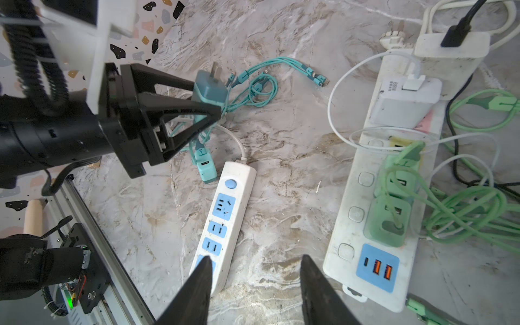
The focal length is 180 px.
In the gripper frame, the vertical correction needed to align with the white charger at 401,106 is 5.1 cm up.
The white charger at 401,106 lies to the gripper's right.
Relative to my fingers, the long power strip at 219,237 is on my left.
In camera coordinates, the white charger at 401,106 has a depth of 19.2 cm.
